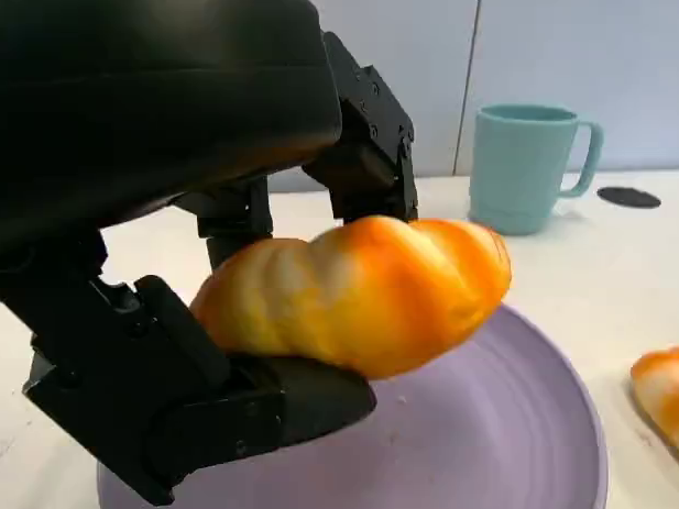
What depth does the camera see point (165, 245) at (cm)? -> It's 34.6 centimeters away.
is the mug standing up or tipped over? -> the mug is standing upright.
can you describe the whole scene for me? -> a black robotic gripper is holding a golden-orange bread roll above a light purple plate on a white surface. a teal mug stands behind the plate near a pale wall, with a dark oval spot on the surface beside it. part of another similar orange and cream roll shows at the right edge.
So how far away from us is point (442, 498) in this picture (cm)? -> The camera is 16.2 centimeters from point (442, 498).
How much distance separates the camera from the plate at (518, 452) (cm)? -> That's 17.3 centimeters.
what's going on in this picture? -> a black robot gripper is holding a bread roll over a purple plate on a white tabletop, with a teal mug in the background.
